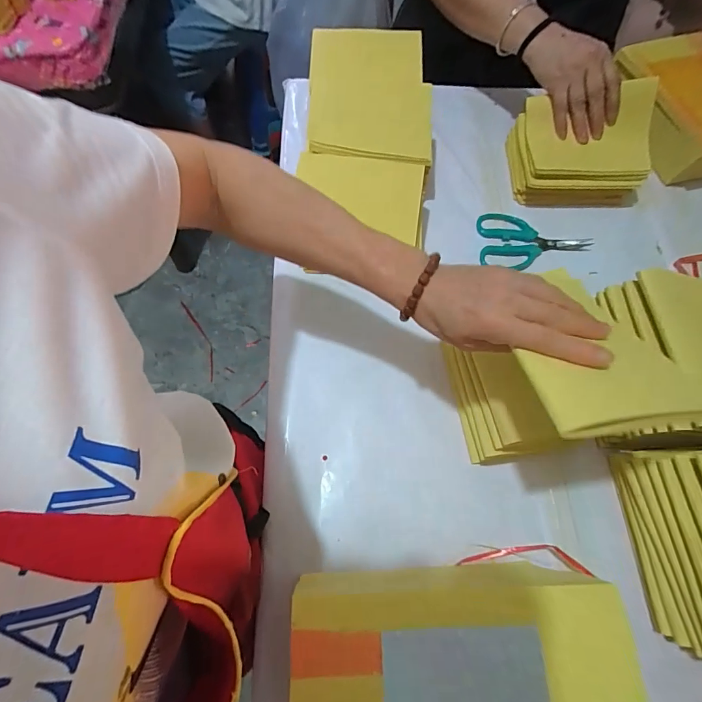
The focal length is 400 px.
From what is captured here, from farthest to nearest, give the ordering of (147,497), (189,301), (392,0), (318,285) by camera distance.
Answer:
(189,301) → (392,0) → (318,285) → (147,497)

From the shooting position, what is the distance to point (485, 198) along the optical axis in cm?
59.1

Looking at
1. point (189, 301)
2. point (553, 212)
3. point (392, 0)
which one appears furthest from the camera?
point (189, 301)

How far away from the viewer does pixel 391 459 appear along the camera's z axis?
441 mm

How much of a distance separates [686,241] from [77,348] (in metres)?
0.78

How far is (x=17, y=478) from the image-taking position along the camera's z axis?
5.59 inches

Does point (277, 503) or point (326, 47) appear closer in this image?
point (277, 503)

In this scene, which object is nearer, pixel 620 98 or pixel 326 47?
pixel 620 98

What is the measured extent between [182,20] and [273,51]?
0.933 feet

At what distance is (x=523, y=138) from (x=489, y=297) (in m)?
0.43

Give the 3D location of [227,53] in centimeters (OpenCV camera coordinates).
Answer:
(-39.8, -95.9, 129.3)

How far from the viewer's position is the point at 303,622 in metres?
0.28

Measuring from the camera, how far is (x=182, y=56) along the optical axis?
4.152 feet

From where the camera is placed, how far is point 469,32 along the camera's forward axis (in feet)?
1.97

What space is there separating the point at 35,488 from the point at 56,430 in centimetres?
2.1

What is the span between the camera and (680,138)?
1.907ft

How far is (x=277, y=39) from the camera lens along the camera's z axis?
4.074 ft

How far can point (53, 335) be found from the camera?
0.541 feet

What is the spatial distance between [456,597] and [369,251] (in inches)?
10.48

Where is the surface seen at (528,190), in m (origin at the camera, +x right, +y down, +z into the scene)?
(0.256, -0.231, 0.577)

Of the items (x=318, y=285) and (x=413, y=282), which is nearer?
(x=413, y=282)

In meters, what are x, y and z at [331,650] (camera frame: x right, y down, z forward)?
(-0.013, 0.200, 0.268)

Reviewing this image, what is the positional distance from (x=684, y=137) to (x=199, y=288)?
142.7 centimetres
